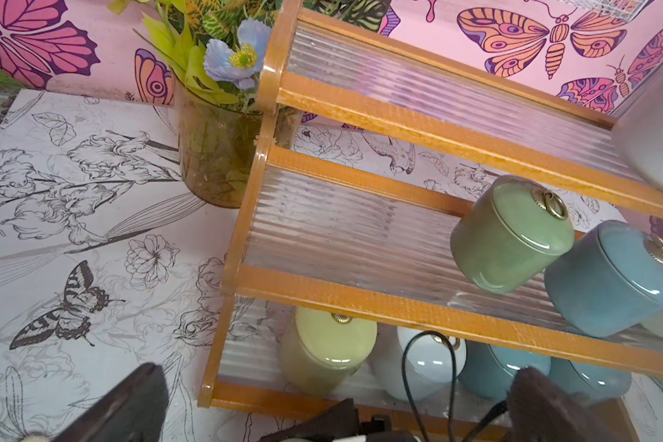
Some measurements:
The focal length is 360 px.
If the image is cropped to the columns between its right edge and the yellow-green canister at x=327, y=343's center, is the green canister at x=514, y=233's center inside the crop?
Yes.
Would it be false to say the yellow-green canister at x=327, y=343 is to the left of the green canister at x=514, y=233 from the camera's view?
No.
